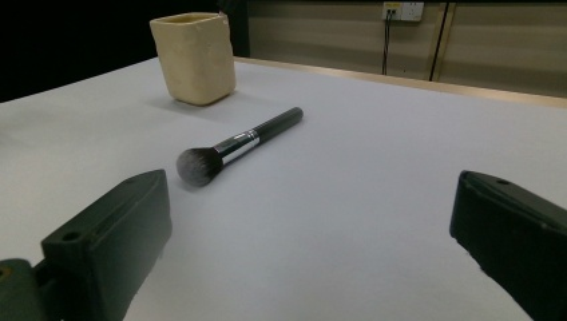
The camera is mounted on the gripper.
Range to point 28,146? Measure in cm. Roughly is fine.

34 centimeters.

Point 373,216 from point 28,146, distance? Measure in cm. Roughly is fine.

39 centimeters.

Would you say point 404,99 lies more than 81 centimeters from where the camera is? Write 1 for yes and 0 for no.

0

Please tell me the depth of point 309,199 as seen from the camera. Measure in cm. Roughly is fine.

23 centimeters.

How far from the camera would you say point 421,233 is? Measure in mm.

199 millimeters.

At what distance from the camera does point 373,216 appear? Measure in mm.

215 millimeters.

